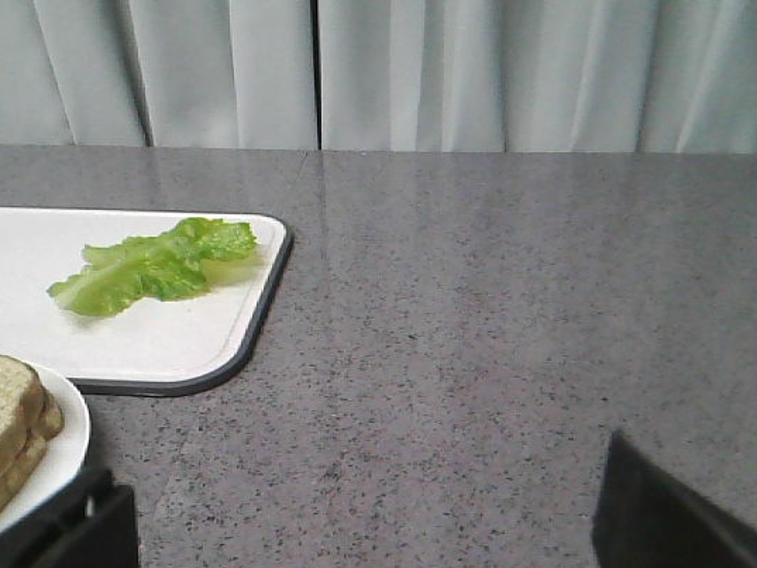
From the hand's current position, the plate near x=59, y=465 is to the left.
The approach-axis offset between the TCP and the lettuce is 15.4 in.
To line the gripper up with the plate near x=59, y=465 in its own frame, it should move 6.1 in to the left and 4.9 in down.
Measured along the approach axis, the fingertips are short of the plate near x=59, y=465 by 8.4 in.
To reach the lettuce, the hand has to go left.
